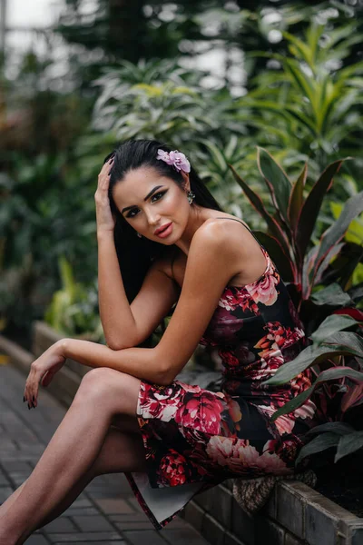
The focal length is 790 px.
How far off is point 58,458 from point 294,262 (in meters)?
1.23

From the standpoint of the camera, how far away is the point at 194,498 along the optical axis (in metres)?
3.10

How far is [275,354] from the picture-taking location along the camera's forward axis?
247 cm

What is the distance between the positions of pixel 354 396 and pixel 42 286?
5.37 meters

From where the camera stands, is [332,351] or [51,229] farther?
[51,229]

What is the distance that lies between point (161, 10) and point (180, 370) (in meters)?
5.54

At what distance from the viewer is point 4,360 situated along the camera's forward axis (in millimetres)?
6355

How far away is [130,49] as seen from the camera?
23.0 ft

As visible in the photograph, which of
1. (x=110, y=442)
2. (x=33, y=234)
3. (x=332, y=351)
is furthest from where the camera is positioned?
(x=33, y=234)

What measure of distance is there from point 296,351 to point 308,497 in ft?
1.53

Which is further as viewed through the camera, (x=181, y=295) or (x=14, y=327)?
(x=14, y=327)

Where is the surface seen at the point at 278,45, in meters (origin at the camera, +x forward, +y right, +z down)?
(6.02, 0.74, -1.72)

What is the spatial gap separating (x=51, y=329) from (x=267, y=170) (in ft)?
9.65

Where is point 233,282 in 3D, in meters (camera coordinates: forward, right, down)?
(2.47, 0.16, 0.03)

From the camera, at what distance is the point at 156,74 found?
4883 mm

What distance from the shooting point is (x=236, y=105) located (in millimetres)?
4578

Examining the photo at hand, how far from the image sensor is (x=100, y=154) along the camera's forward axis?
6.25 metres

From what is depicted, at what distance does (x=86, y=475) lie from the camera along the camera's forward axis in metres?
2.51

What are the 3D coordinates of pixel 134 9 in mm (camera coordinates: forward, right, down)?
(7031, -415, -2335)

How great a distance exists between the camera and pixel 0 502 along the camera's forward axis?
3.06m

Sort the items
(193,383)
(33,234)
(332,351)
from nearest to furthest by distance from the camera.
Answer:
1. (332,351)
2. (193,383)
3. (33,234)

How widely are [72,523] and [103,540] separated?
0.19m

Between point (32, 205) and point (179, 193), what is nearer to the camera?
point (179, 193)
